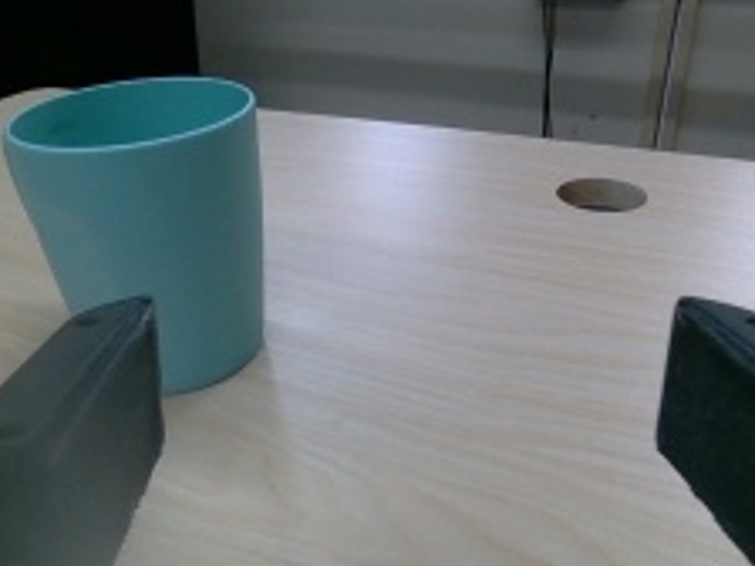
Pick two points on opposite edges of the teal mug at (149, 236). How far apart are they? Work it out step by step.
Real span: about 7.6 cm
Edges: (41, 244), (260, 228)
Apparent span = sqrt((260 - 41)^2 + (244 - 228)^2) = 220 px
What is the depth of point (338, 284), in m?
0.344
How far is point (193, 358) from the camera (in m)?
0.271
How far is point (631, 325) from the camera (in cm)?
30.0
